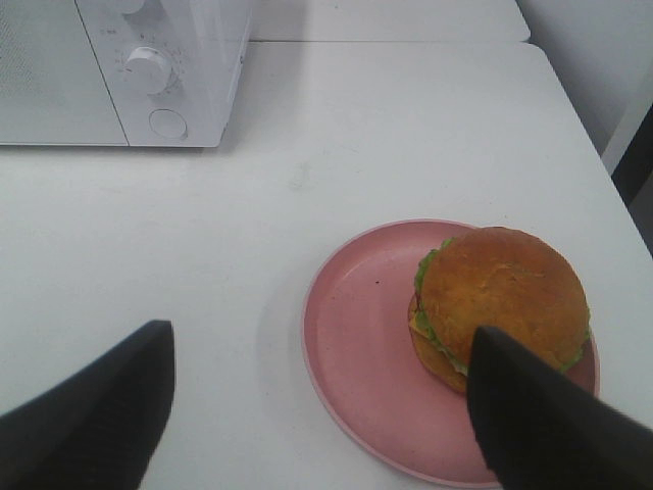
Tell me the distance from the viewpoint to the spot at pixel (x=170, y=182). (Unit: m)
~0.510 meters
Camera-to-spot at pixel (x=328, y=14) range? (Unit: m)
~0.742 meters
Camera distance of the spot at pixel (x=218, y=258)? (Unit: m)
~0.444 meters
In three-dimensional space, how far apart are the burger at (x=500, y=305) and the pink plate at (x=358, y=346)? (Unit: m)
~0.121 meters
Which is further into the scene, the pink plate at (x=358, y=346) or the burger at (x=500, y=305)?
the pink plate
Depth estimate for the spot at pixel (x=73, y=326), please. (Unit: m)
~0.401 meters
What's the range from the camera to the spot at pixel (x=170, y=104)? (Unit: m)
~0.484 meters
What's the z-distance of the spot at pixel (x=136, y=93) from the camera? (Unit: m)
~0.476 meters
